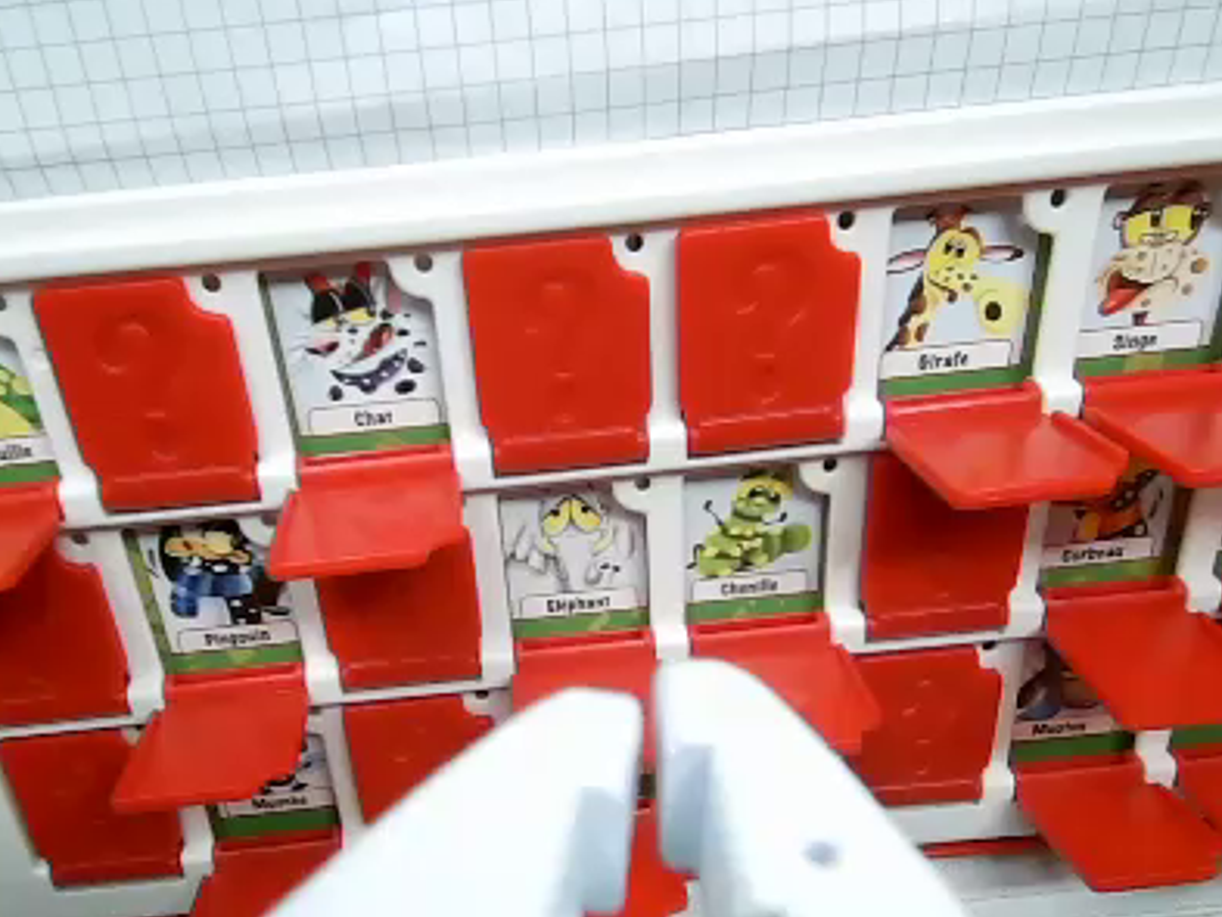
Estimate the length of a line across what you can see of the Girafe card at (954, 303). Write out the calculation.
Real size: about 2.4 cm
Endpoints: (887, 303), (1033, 303)
Apparent size = 1033 - 887 = 146 px
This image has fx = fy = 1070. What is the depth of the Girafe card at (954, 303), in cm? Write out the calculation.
Distance from the camera = focal length * real size / apparent size = 1070 * 2.4 / 146 = 17.6 cm
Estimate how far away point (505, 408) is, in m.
0.171
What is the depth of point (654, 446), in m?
0.175
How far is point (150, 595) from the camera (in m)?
0.193
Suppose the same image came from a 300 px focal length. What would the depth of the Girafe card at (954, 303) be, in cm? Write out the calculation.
Distance from the camera = focal length * real size / apparent size = 300 * 2.4 / 146 = 4.9 cm
